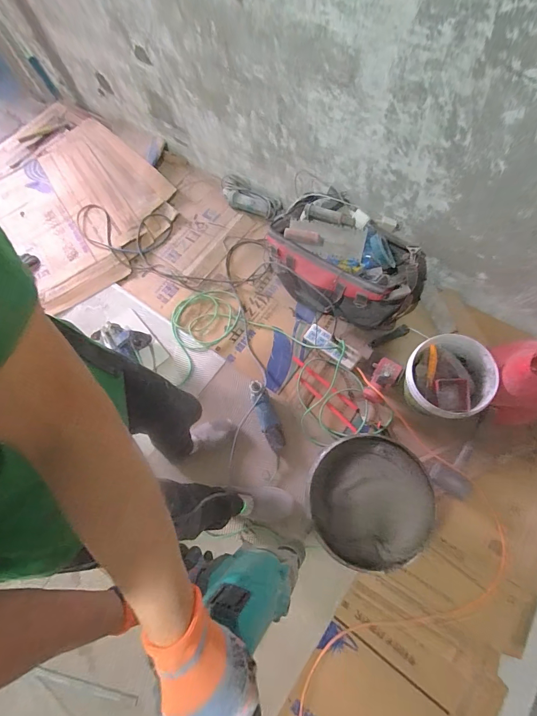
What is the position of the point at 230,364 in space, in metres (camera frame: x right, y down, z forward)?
(-0.136, 0.026, 1.305)

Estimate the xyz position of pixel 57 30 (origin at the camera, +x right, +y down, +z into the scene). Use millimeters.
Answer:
(-826, -1300, 1408)

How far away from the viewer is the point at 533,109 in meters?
0.650

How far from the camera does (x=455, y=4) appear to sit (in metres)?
0.592

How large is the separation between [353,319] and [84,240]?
3.923 feet

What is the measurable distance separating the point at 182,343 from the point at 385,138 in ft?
3.157

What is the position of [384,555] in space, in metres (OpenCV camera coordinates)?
(0.261, 0.439, 0.742)

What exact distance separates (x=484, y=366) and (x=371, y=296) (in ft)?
1.286

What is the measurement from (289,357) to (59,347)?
1.090 m

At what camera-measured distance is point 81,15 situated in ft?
4.158

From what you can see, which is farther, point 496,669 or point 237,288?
point 237,288

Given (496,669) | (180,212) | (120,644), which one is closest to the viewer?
(496,669)

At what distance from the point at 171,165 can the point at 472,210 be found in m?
1.329

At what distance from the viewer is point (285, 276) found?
1.268m

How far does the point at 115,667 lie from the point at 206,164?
6.259ft

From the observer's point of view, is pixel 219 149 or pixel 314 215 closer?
pixel 314 215

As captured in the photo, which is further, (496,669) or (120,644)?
(120,644)

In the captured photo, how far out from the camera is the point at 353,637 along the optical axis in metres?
0.974

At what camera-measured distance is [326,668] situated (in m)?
0.962

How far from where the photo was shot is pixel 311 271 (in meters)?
1.128

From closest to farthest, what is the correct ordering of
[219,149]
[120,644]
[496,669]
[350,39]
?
[350,39] < [496,669] < [120,644] < [219,149]

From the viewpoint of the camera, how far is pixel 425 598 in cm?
96.8

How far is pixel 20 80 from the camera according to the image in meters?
1.801
